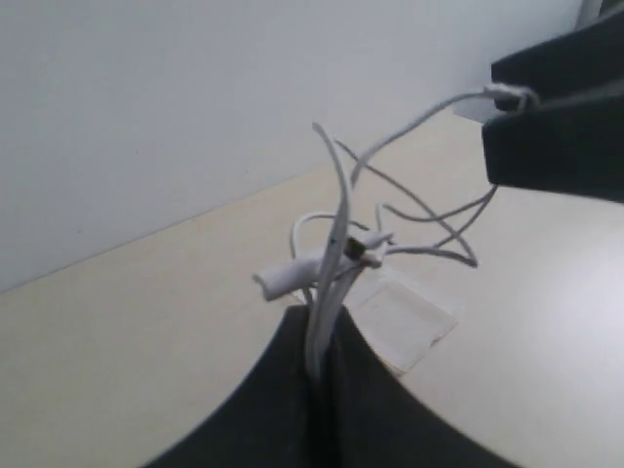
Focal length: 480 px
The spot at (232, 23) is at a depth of 61.6 centimetres.
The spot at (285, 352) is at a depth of 9.1 centimetres.
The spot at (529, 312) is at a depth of 54.8 centimetres.
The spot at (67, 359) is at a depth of 48.5 centimetres.
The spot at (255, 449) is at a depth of 6.2 centimetres.
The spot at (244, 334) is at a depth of 51.4 centimetres.
